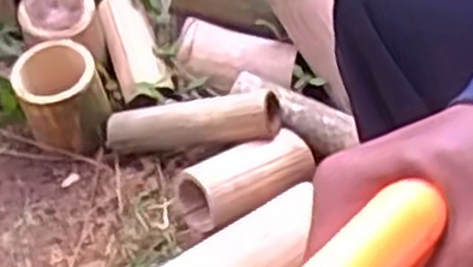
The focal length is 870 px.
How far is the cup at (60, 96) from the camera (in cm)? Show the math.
Opposite edges: (40, 43), (89, 154)
Real size ≈ 12.2 cm
Apparent size = √((89 - 40)² + (154 - 43)²) = 121 px
Depth = focal length · real size / apparent size = 870 · 12.2 / 121 = 87.7 cm
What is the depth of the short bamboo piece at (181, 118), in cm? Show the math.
Opposite edges: (106, 134), (276, 112)
Real size ≈ 17.3 cm
Apparent size = √((276 - 106)² + (134 - 112)²) = 171 px
Depth = focal length · real size / apparent size = 870 · 17.3 / 171 = 88.0 cm
